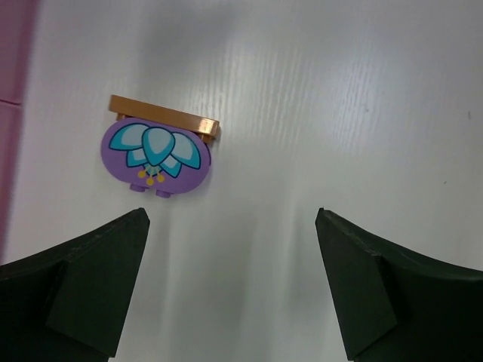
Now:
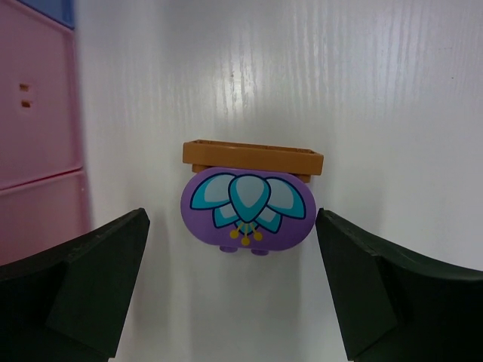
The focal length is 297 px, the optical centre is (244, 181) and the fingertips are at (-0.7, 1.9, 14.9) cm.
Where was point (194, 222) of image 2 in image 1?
[110, 159]
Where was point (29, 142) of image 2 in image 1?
out of view
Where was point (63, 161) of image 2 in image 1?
[6, 90]
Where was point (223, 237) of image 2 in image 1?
[132, 175]
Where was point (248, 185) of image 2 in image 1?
[157, 135]
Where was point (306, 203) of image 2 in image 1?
[202, 157]
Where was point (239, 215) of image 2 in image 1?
[148, 159]
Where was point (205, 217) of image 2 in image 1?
[120, 157]
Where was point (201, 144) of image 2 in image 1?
[126, 99]
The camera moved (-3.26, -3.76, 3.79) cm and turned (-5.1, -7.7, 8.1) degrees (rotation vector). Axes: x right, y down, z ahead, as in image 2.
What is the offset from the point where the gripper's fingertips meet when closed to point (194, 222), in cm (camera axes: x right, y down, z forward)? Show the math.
Match in image 1: (110, 159)
Lens distortion: small
Corrected for the turn = (110, 159) rotated by (5.1, 7.7, -8.1) degrees = (151, 150)
Parallax in y = 150 - 222 = -72 px
Pixels from centre = 150 - 181 = -31 px
Depth = (focal length * move down - pixels from centre * move ahead) / parallax = (297 * (-3.76) - (-31) * 3.79) / (-72) = (-1116.72 - (-117.49)) / (-72) = -999.23 / (-72) = 13.9 cm
Right of the camera = (x - centre x) * depth / focal length = (194 - 244) * 13.9 / 297 = -2.3 cm
Down from the camera = (y - centre y) * depth / focal length = (222 - 181) * 13.9 / 297 = 1.9 cm
Offset = (right, down, depth) - fingertips = (-2.3, 1.9, 13.9) - (-0.7, 1.9, 14.9) = (-1.6, 0.0, -1.0) cm
Would the fingertips close on that exact spot? yes
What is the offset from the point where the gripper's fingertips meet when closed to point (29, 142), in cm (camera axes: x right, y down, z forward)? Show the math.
Match in image 1: out of view, so can't triangulate
Depth by eye ≈ 13.0 cm
Right of the camera ≈ -9.6 cm
Down from the camera ≈ -1.7 cm
Offset = (right, down, depth) - fingertips = (-9.6, -1.7, 13.0) - (-0.7, 1.9, 14.9) = (-8.9, -3.6, -1.9) cm
Would the fingertips close on that exact spot? no
